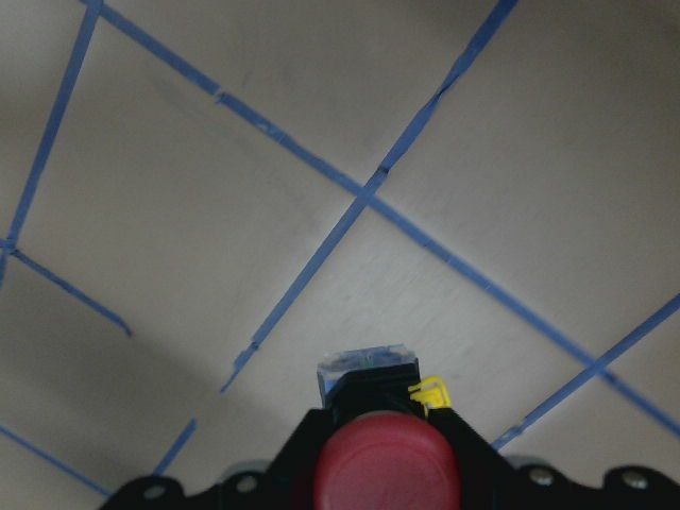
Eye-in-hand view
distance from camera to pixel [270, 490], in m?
~0.109 m
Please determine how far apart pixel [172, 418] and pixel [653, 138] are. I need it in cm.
~49.9 cm
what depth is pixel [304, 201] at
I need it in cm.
~39.3 cm
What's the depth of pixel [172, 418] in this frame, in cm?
~52.0 cm
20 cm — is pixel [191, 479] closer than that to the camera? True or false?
false
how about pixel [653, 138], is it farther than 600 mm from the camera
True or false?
false
